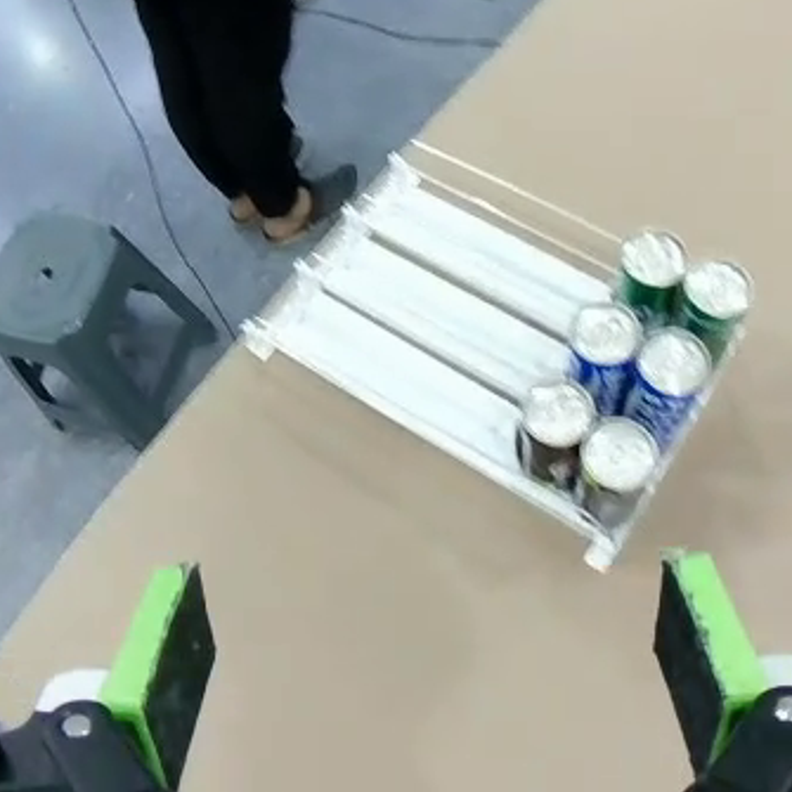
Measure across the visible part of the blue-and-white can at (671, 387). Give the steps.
Physical size ≈ 4.7 cm
Endpoints: (636, 370), (695, 400)
Size in pixels = sqrt((695 - 636)^2 + (400 - 370)^2) = 66 px
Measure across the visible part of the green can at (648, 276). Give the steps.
Physical size ≈ 4.6 cm
Endpoints: (621, 272), (681, 282)
Size in pixels = sqrt((681 - 621)^2 + (282 - 272)^2) = 61 px
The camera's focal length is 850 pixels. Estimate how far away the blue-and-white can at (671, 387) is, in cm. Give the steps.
Depth = focal length * physical size / size in pixels = 850 * 4.7 / 66 = 60.5 cm
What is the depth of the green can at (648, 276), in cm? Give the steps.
Depth = focal length * physical size / size in pixels = 850 * 4.6 / 61 = 64.1 cm
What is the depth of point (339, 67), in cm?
221.5
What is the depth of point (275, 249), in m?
1.949
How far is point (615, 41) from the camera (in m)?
0.931
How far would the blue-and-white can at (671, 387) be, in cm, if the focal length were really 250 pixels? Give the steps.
Depth = focal length * physical size / size in pixels = 250 * 4.7 / 66 = 17.8 cm
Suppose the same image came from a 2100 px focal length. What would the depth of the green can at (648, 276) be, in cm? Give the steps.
Depth = focal length * physical size / size in pixels = 2100 * 4.6 / 61 = 158.4 cm
